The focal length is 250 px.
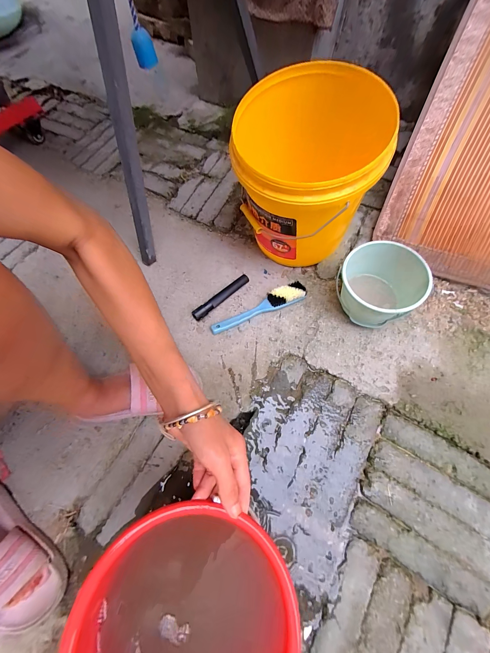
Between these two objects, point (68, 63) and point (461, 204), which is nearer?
point (461, 204)

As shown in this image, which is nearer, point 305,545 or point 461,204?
point 305,545

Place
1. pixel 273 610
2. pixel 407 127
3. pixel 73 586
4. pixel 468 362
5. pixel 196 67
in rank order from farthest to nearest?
pixel 196 67
pixel 407 127
pixel 468 362
pixel 73 586
pixel 273 610

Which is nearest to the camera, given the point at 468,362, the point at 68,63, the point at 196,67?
the point at 468,362

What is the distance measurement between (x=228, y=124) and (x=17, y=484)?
3.441 feet

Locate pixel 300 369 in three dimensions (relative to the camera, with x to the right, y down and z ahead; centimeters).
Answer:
(11.3, 8.8, 51.7)

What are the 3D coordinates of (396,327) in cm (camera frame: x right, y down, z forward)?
(32.7, 0.1, 54.6)

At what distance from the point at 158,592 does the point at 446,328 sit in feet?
2.151

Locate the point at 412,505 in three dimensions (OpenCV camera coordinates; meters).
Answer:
(0.278, 0.296, 0.418)

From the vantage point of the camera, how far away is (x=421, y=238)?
60.1 cm

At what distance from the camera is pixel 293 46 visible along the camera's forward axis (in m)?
0.688

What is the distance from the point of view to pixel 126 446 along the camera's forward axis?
0.469 m

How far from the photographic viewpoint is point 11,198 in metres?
0.188

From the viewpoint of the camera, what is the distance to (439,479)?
43.0cm

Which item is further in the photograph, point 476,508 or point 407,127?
point 407,127

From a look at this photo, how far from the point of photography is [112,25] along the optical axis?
362 millimetres

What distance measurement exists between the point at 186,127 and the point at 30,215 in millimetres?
876

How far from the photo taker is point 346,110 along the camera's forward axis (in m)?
0.489

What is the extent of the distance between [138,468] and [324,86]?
78.0 centimetres

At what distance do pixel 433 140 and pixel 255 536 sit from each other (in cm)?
83.5

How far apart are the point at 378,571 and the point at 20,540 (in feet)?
1.791

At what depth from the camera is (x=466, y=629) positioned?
35.8 centimetres

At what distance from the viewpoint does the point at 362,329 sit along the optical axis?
21.37 inches
